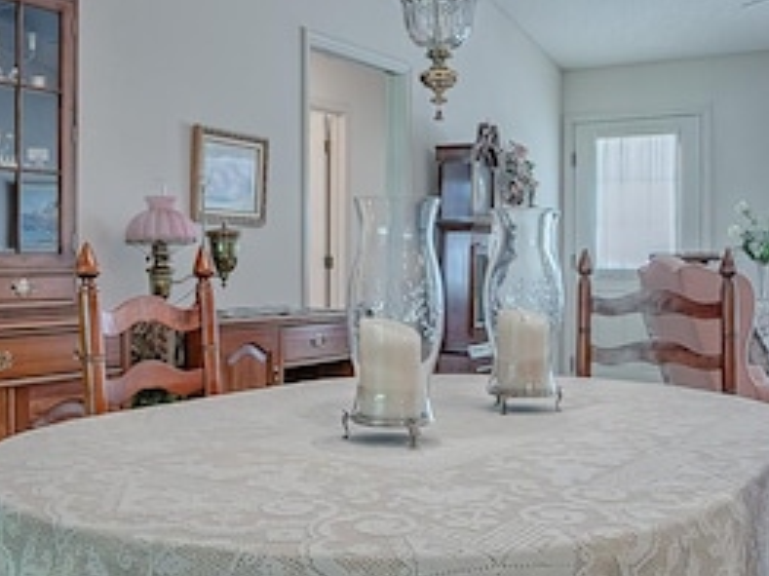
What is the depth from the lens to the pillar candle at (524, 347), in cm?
165.0
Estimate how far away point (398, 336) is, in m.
1.41
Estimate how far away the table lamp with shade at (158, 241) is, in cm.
337.9
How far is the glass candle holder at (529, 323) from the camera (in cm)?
163.0
